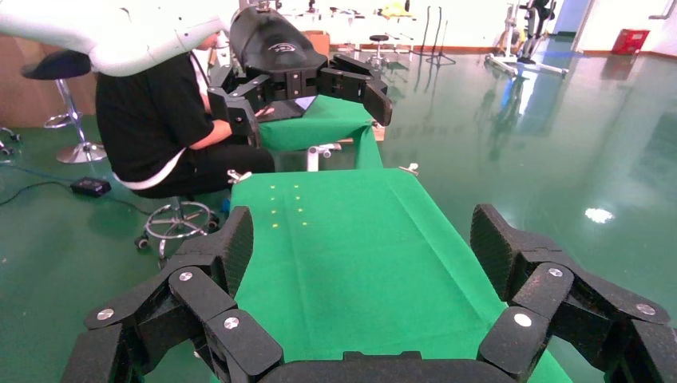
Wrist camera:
[request] Which is farther away in this picture, the bare green desk located at (x=352, y=255) or the spot at (x=59, y=185)?
(a) the spot at (x=59, y=185)
(b) the bare green desk located at (x=352, y=255)
[reply] (a)
[request] what depth is the spot at (x=270, y=302) at
(a) 18.2 cm
(b) 43.8 cm
(c) 67.9 cm
(d) 28.3 cm
[reply] (c)
[request] What distance is there between the bare green desk located at (x=352, y=255) and the spot at (x=29, y=232)?
(a) 313.5 cm
(b) 171.5 cm
(c) 93.9 cm
(d) 573.0 cm
[reply] (b)
[request] Check which of the spot at (x=47, y=104) and the spot at (x=109, y=108) is farther from the camera.
(a) the spot at (x=47, y=104)
(b) the spot at (x=109, y=108)
[reply] (a)
[request] How much is the distance from the spot at (x=194, y=184) to the spot at (x=109, y=108)?
(a) 21.0 cm
(b) 37.4 cm
[reply] (b)
[request] What is the distance between the camera and the spot at (x=290, y=278)?
(a) 73.4 cm
(b) 48.7 cm
[reply] (a)
